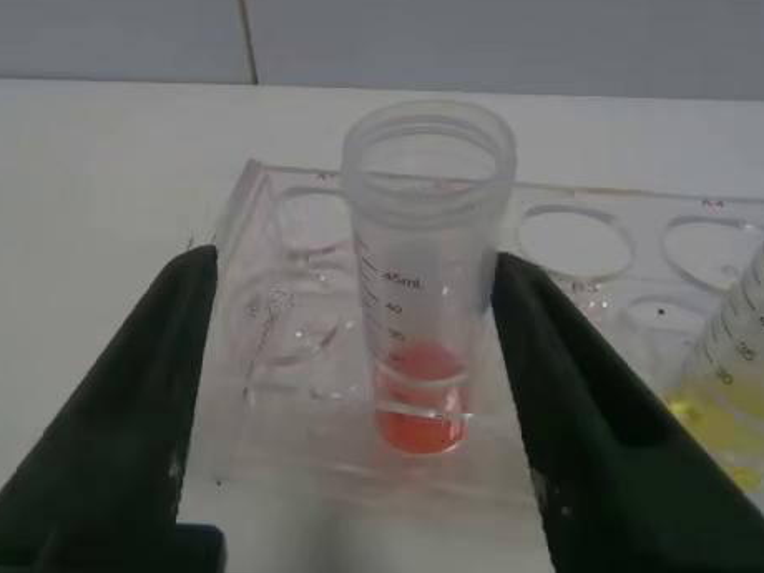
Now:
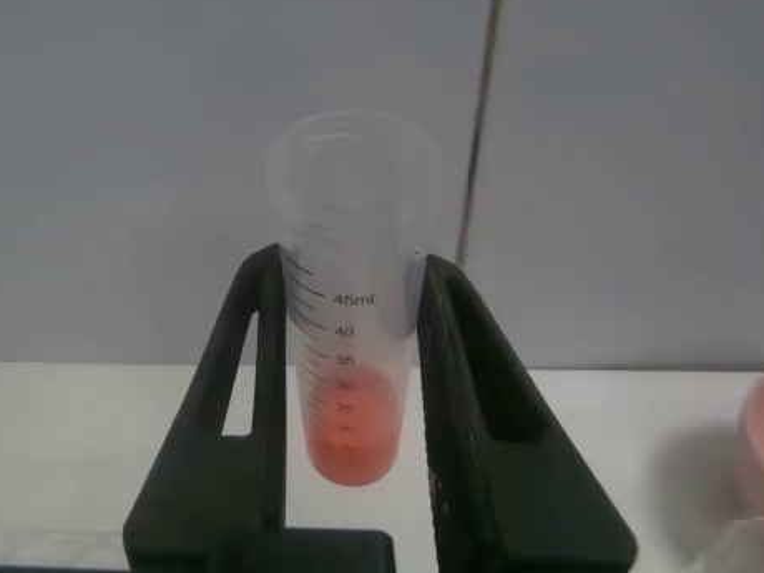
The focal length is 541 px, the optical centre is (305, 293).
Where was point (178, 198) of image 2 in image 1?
out of view
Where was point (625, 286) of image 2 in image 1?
out of view
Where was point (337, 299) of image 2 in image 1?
moved
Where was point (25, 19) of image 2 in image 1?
out of view
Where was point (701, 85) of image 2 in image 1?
out of view
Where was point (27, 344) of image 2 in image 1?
[333, 47]
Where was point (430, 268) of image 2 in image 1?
on the gripper
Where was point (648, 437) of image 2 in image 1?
out of view
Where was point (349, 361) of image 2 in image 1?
moved
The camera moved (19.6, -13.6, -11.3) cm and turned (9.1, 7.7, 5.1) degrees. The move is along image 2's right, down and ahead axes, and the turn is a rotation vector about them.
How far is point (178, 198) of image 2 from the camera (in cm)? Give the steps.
Same point in image 1: out of view, so can't triangulate
Depth by eye ≈ 35.0 cm
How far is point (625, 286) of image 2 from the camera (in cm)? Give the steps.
Same point in image 1: out of view, so can't triangulate
Depth by eye ≈ 36.9 cm
